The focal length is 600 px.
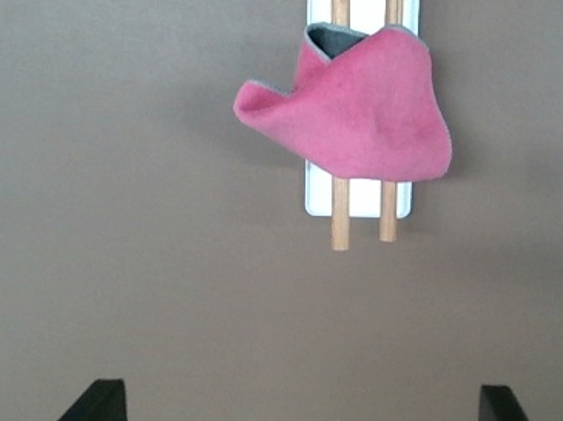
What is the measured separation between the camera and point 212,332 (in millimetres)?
658

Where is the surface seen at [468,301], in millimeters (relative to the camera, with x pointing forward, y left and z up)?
(614, -196, -95)

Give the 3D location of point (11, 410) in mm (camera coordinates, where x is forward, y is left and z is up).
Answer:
(709, 301, -225)

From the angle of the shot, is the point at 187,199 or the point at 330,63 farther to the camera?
the point at 187,199

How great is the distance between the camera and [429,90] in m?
0.48

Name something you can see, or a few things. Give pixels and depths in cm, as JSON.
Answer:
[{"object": "cloth", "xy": [360, 108], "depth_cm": 44.7}]

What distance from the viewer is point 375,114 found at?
17.94 inches

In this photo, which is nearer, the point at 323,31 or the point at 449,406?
the point at 323,31

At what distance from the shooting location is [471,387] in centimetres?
63.4

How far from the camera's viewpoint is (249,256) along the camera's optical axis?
0.64 meters

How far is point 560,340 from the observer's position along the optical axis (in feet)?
2.00

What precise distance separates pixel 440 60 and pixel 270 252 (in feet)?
0.85

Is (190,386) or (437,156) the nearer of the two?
(437,156)

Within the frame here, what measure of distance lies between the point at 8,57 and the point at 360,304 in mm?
437

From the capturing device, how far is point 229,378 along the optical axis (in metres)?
0.67

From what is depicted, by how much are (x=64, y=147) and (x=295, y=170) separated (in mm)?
239

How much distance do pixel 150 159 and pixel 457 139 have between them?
312 mm

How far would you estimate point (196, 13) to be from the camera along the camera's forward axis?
23.17 inches
